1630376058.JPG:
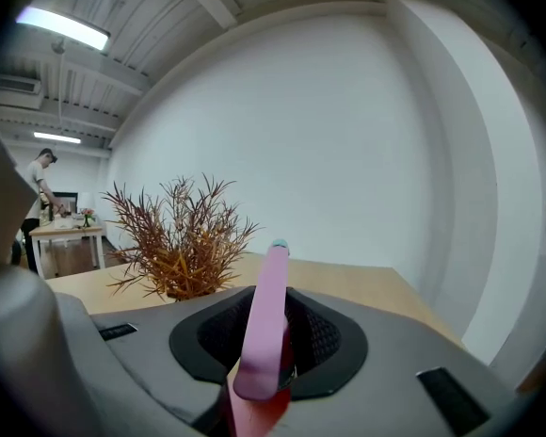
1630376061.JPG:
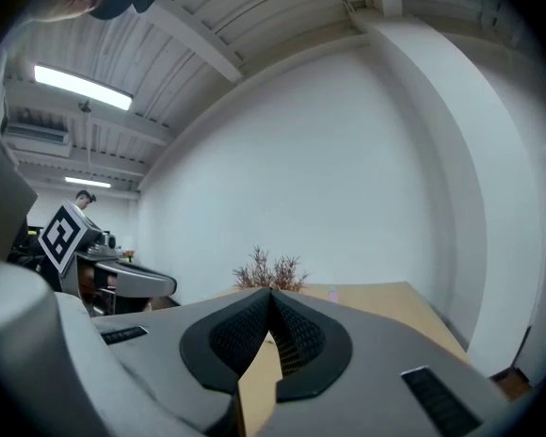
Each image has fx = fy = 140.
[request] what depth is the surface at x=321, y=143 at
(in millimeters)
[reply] 885 millimetres.
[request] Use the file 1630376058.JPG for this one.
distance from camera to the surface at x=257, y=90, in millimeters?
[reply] 600 millimetres.
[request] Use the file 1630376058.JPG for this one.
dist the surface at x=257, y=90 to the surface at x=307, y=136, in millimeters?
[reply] 389 millimetres.
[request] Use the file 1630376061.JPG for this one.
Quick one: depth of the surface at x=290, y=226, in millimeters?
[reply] 984 millimetres.
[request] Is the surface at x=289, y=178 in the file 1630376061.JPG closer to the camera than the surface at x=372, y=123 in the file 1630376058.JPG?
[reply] No.
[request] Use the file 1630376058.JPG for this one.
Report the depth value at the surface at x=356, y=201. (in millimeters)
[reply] 566 millimetres.
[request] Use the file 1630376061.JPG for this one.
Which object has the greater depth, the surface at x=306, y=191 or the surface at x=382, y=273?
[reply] The surface at x=306, y=191.
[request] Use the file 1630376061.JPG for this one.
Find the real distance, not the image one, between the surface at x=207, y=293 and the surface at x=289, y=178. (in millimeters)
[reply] 1538 millimetres.
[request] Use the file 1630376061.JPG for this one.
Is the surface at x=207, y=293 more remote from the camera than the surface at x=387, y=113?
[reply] Yes.
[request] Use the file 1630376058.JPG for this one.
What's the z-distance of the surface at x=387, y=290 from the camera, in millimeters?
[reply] 359 millimetres.
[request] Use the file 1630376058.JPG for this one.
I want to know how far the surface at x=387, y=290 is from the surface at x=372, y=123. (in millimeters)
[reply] 697 millimetres.
